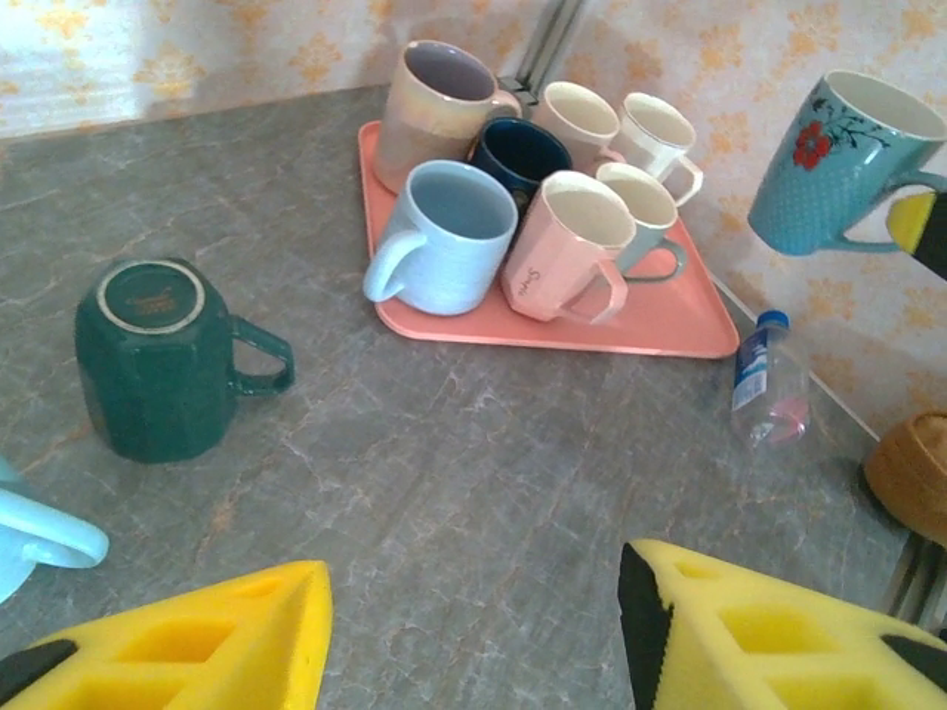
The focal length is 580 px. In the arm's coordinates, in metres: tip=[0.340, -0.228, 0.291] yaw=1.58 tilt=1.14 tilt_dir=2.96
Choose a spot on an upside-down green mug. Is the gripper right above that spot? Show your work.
Upside-down green mug: at (156, 364)
Going straight down, the gripper lands: below the image
Offset right in the image ≈ -0.097 m
Offset up in the image ≈ 0.138 m
Image right, in the arm's axes = (cos(yaw), sin(yaw)) = (cos(1.58), sin(1.58)) = (-0.009, 1.000)
Image up, in the arm's axes = (-sin(yaw), cos(yaw)) = (-1.000, -0.009)
Move = offset right · image right + offset up · image up = -0.097 · (-0.009, 1.000) + 0.138 · (-1.000, -0.009) = (-0.137, -0.098) m
New position = tip + move = (0.340, -0.228) + (-0.137, -0.098) = (0.203, -0.326) m
Length of the move = √((-0.137)² + (-0.098)²) = 0.168 m
Lined up (within 0.02 m)? 0.168 ≥ 0.02, so no
